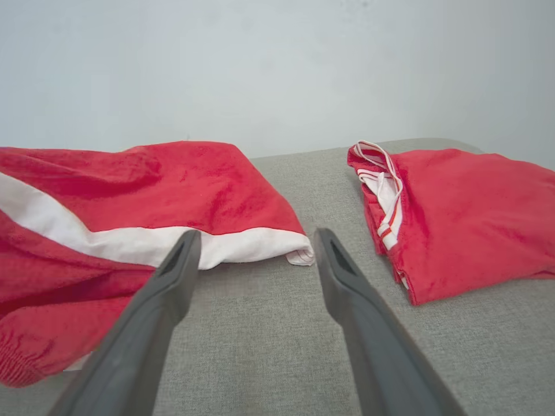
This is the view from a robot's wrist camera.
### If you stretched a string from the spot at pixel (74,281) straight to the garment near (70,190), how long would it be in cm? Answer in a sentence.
They're about 8.1 centimeters apart.

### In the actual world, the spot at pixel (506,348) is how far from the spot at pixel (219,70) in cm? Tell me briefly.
~60.0 centimeters

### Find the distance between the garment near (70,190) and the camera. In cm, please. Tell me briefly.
Somewhere near 21.5 centimeters.

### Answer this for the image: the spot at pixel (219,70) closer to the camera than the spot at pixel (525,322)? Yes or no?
No.

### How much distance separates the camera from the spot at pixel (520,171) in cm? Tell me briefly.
Around 28.1 centimeters.

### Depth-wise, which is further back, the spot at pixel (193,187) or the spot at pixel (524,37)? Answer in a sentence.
I think the spot at pixel (524,37).

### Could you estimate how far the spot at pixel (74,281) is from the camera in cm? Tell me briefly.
Around 17.4 centimeters.

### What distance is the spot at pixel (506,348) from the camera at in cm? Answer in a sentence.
It's 17.2 centimeters away.

